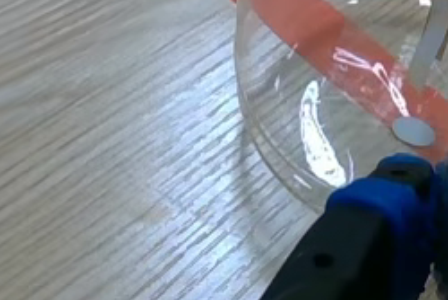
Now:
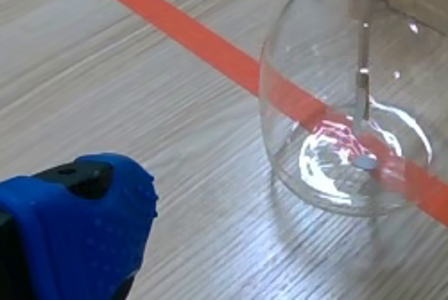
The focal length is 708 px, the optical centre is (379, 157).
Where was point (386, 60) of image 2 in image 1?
out of view
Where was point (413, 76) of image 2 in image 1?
out of view
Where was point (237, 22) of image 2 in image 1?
out of view
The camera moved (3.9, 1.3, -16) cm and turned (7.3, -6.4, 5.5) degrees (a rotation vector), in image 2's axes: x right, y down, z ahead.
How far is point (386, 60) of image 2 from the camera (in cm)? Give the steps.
Same point in image 1: out of view, so can't triangulate
Depth by eye: about 28.0 cm
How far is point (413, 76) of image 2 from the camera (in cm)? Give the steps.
Same point in image 1: out of view, so can't triangulate
Depth by eye: about 28.5 cm
